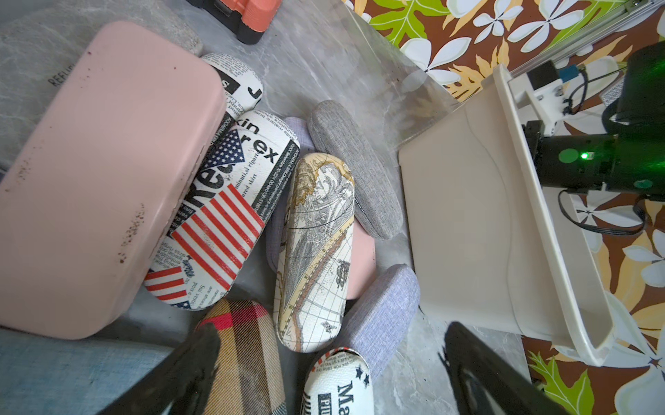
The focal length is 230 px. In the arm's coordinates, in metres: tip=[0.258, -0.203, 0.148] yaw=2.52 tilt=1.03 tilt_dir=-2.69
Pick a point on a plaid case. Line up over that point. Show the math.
Plaid case: pixel (248, 386)
Going straight down, the gripper lands at: (243, 323)
Error right in the picture ≈ 0.007 m
Error up in the picture ≈ -0.037 m
Picture right, in the arm's axes = (cos(yaw), sin(yaw)) = (cos(2.52), sin(2.52)) = (-0.813, 0.582)
Picture up, in the arm's axes = (-sin(yaw), cos(yaw)) = (-0.582, -0.813)
Move = error right × picture right + error up × picture up = 0.007 × (-0.813, 0.582) + (-0.037) × (-0.582, -0.813) = (0.016, 0.034) m
New position = tip + move = (0.258, -0.203) + (0.016, 0.034) = (0.274, -0.169) m
Length of the move = √(0.016² + 0.034²) = 0.038 m
Lined up before the move (within 0.02 m)? 0.038 ≥ 0.02, so no
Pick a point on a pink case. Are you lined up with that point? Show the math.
Pink case: pixel (93, 186)
Going straight down, the gripper lands at: (243, 323)
Error right in the picture ≈ -0.096 m
Error up in the picture ≈ 0.068 m
Picture right, in the arm's axes = (cos(yaw), sin(yaw)) = (cos(2.52), sin(2.52)) = (-0.813, 0.582)
Picture up, in the arm's axes = (-sin(yaw), cos(yaw)) = (-0.582, -0.813)
Move = error right × picture right + error up × picture up = -0.096 × (-0.813, 0.582) + 0.068 × (-0.582, -0.813) = (0.038, -0.111) m
New position = tip + move = (0.258, -0.203) + (0.038, -0.111) = (0.296, -0.314) m
Length of the move = √(0.038² + (-0.111)²) = 0.117 m
Lined up (within 0.02 m)? 0.117 ≥ 0.02, so no
